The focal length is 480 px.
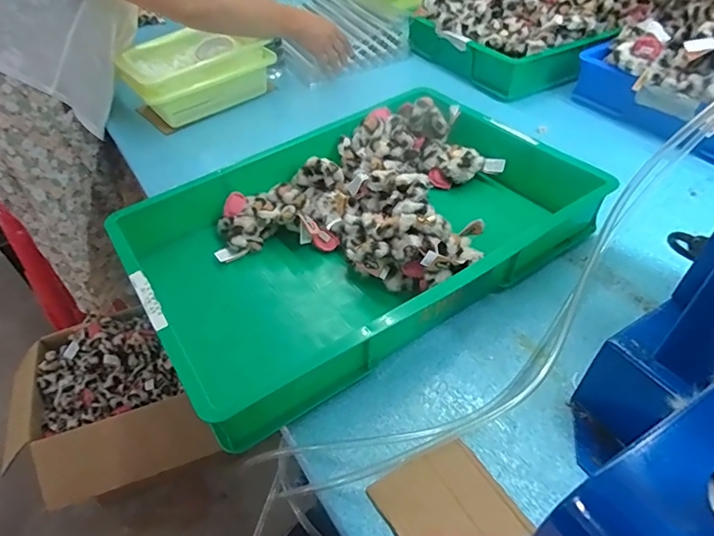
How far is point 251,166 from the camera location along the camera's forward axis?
0.70 metres

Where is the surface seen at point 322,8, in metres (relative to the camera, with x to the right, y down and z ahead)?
(-0.095, -0.694, 1.271)

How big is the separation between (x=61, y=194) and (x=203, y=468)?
77.2 cm

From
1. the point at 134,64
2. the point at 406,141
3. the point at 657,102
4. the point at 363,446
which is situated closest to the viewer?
the point at 363,446

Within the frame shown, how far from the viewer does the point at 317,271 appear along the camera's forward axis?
0.64 meters

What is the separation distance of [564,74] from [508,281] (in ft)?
1.91

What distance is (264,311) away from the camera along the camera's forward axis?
60.0cm

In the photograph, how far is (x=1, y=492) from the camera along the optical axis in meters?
1.13

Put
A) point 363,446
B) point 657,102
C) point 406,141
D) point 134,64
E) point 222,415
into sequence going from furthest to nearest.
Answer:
1. point 134,64
2. point 657,102
3. point 406,141
4. point 363,446
5. point 222,415

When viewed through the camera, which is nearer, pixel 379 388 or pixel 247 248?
pixel 379 388

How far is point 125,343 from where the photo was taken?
106.2 centimetres

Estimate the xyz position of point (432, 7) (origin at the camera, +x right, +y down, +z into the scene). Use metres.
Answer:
(0.164, -0.570, 1.060)

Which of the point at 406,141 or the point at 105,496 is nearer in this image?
the point at 406,141

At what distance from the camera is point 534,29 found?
3.031ft

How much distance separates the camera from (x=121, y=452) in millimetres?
959

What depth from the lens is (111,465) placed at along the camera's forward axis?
953 mm

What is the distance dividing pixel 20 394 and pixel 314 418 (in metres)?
0.92

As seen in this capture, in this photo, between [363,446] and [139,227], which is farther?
[139,227]

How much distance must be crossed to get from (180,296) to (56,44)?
651 mm

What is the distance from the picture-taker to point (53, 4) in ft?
2.73

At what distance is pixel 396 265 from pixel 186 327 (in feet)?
0.88

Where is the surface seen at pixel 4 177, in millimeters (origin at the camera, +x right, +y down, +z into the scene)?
(-785, -201, 999)

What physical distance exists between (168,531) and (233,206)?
0.96 metres
